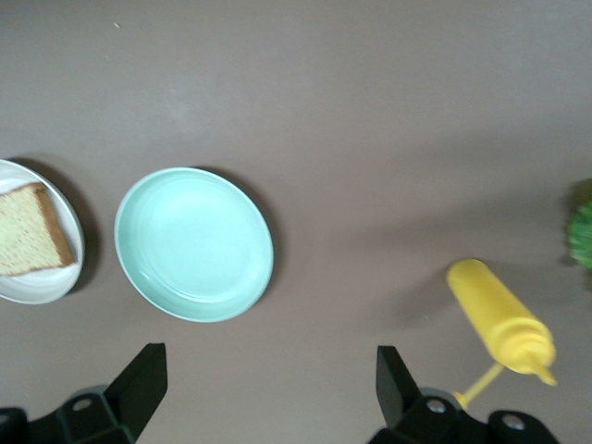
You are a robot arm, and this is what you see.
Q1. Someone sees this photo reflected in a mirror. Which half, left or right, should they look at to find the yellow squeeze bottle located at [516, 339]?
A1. left

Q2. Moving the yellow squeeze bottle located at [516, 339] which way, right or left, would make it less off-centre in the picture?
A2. left

